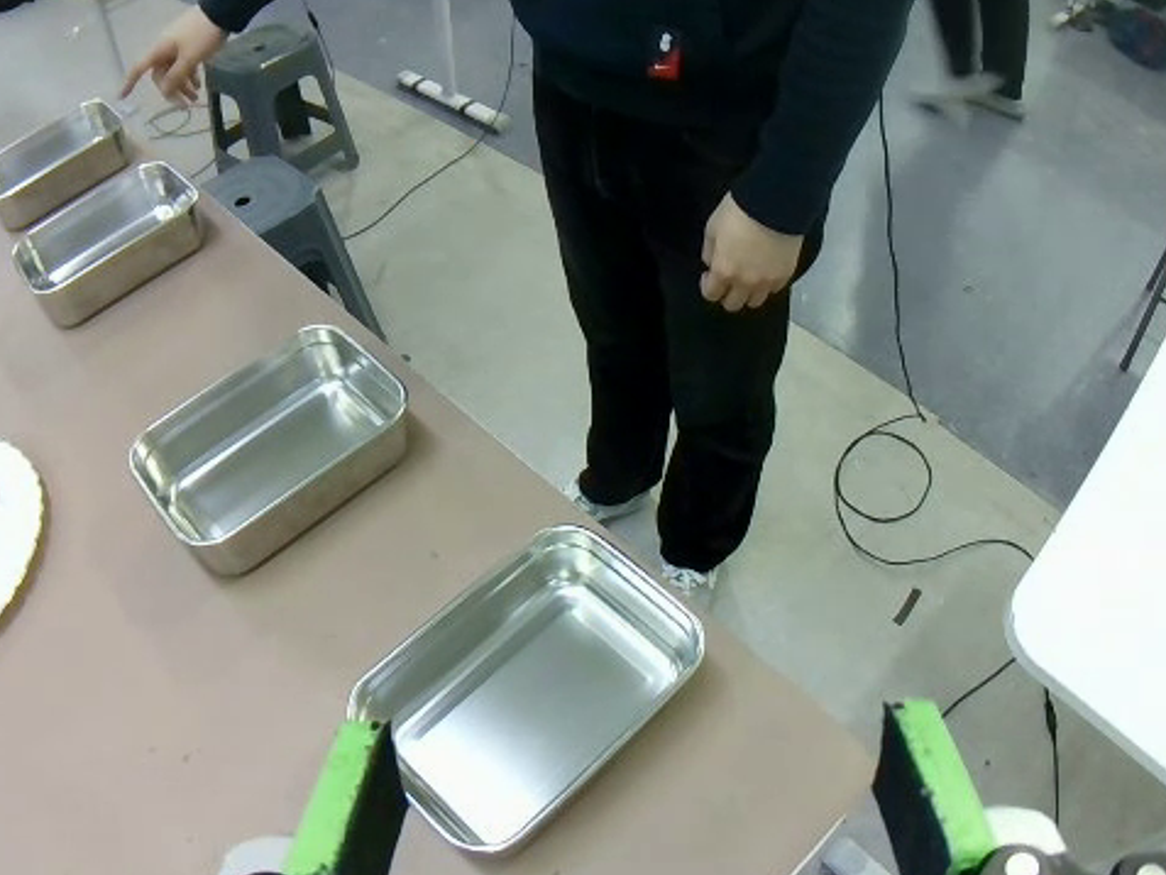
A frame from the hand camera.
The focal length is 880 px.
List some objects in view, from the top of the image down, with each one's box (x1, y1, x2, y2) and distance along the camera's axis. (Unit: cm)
gray plastic stool: [205, 24, 359, 174], 196.4 cm
gray plastic stool: [205, 156, 386, 340], 156.0 cm
silver metal tray: [12, 161, 200, 328], 78.3 cm
silver metal tray: [130, 325, 406, 574], 62.7 cm
silver metal tray: [350, 525, 704, 853], 52.9 cm

